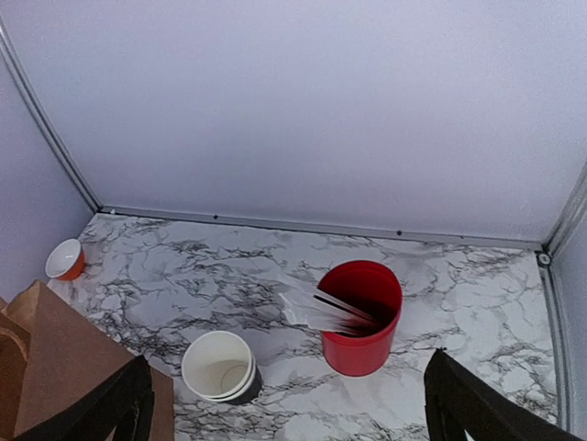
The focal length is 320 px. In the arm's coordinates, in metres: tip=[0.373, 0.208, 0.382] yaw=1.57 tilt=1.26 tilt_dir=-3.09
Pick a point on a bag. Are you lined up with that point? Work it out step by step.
Bag: pixel (56, 356)
Going straight down, the gripper lands: below the image
Gap right in the image ~ -0.224 m
Gap up in the image ~ 0.036 m
Image right, in the arm's axes = (cos(yaw), sin(yaw)) = (cos(1.57), sin(1.57)) = (0.001, 1.000)
Image up, in the arm's axes = (-sin(yaw), cos(yaw)) = (-1.000, 0.001)
Move = gap right * image right + gap up * image up = -0.224 * (0.001, 1.000) + 0.036 * (-1.000, 0.001) = (-0.036, -0.224) m
Target = tip + move = (0.373, 0.208) + (-0.036, -0.224) = (0.337, -0.016) m
Distance to move = sqrt((-0.036)**2 + (-0.224)**2) = 0.227 m
Lined up (within 0.02 m)? 0.227 >= 0.02, so no
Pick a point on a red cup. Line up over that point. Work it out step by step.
Red cup: pixel (363, 284)
Going straight down, the gripper lands: below the image
Gap right in the image ~ 0.060 m
Gap up in the image ~ 0.195 m
Image right, in the arm's axes = (cos(yaw), sin(yaw)) = (cos(1.57), sin(1.57)) = (0.001, 1.000)
Image up, in the arm's axes = (-sin(yaw), cos(yaw)) = (-1.000, 0.001)
Move = gap right * image right + gap up * image up = 0.060 * (0.001, 1.000) + 0.195 * (-1.000, 0.001) = (-0.195, 0.060) m
Target = tip + move = (0.373, 0.208) + (-0.195, 0.060) = (0.178, 0.268) m
Distance to move = sqrt((-0.195)**2 + 0.060**2) = 0.204 m
Lined up before moving (within 0.02 m)? 0.204 >= 0.02, so no
